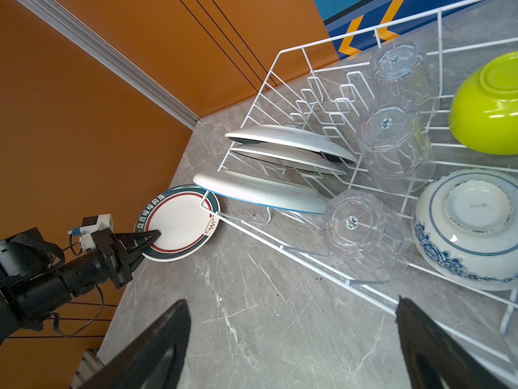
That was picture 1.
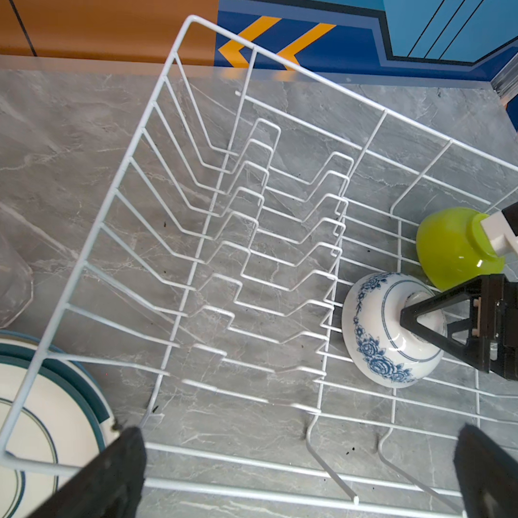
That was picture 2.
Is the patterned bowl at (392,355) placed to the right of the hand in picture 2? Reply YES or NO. YES
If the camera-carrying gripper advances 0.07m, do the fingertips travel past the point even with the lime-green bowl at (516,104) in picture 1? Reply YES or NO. NO
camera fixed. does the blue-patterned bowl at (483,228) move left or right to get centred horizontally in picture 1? left
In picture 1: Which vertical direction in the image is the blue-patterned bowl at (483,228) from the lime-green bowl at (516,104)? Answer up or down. down
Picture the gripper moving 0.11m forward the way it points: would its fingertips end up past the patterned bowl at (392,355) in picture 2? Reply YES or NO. NO
